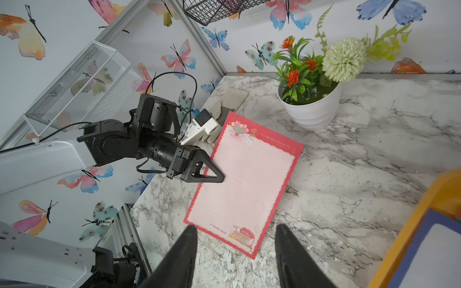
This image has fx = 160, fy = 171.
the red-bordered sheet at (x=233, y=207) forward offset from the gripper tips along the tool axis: 17.4 centimetres
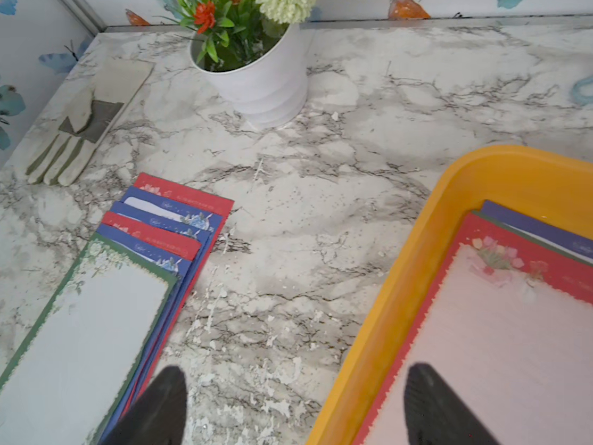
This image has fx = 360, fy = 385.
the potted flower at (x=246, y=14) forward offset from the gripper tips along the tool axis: 33.1 centimetres
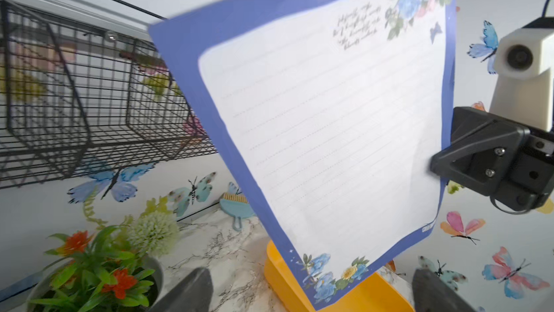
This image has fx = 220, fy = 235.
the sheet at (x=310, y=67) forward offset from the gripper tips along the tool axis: 5.8 centimetres
